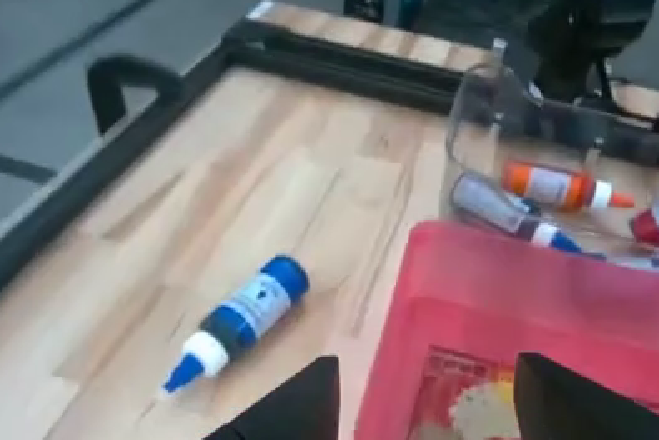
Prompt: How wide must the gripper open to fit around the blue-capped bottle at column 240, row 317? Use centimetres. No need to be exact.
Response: about 3 cm

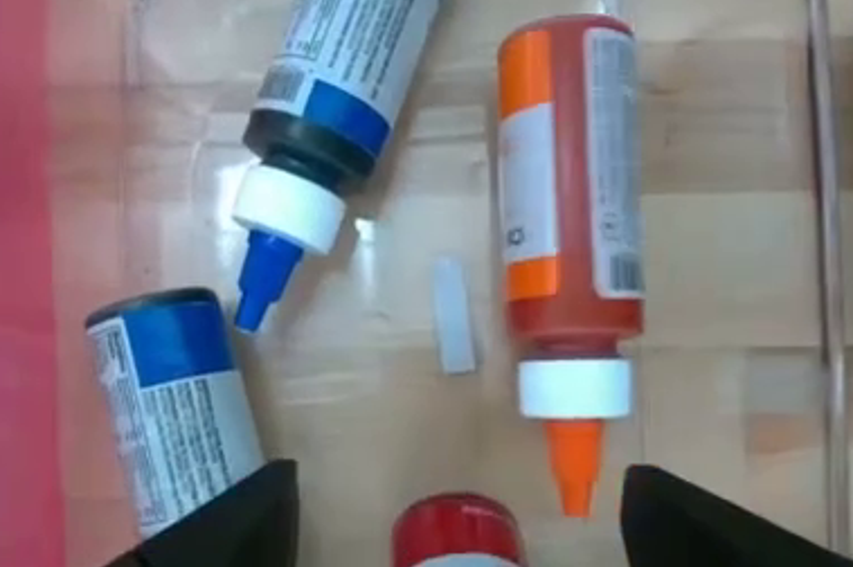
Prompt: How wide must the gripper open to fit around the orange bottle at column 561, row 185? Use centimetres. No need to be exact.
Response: about 3 cm

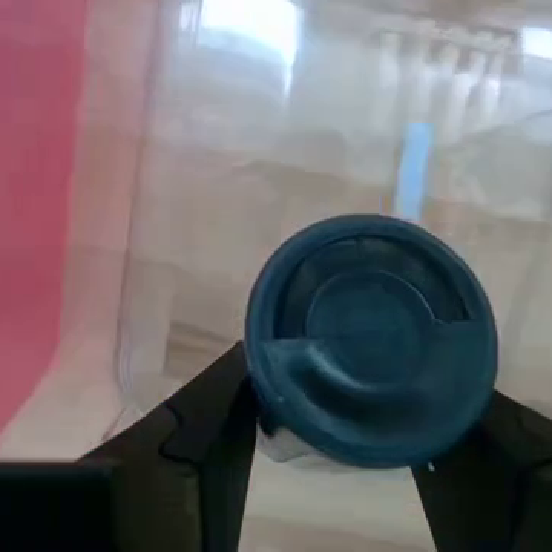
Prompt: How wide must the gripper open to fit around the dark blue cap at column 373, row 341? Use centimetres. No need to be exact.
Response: about 4 cm

